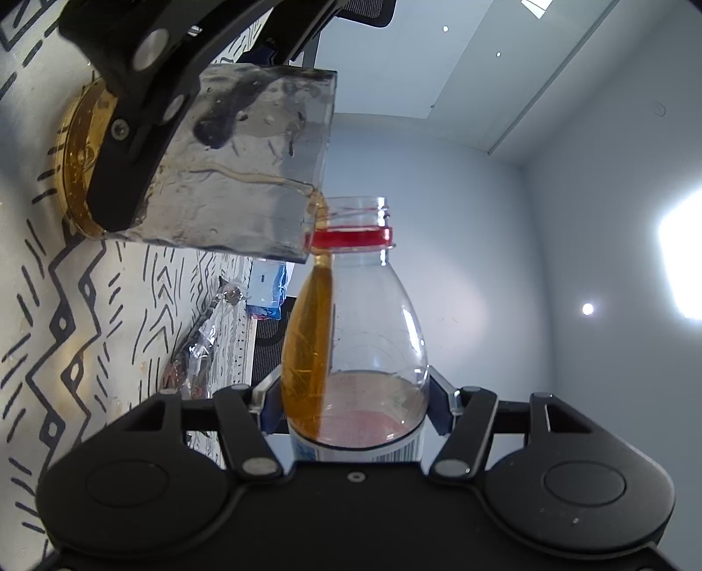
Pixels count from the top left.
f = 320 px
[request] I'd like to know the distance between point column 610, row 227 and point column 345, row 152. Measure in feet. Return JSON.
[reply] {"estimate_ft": 8.1}
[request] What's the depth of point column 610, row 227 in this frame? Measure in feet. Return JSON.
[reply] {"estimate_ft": 6.6}
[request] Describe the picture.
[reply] In a sideways view, a gripper holds a clear bottle as amber liquid pours from it into a clear container on a black-and-white patterned cloth, with another black gripper at the container.
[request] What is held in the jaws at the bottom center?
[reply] It is a clear plastic bottle with a red ring around its neck.
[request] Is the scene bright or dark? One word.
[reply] Bright
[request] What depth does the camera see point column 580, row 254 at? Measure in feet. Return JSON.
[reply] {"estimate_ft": 7.8}
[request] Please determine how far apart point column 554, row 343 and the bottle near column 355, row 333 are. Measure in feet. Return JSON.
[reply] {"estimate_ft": 10.5}
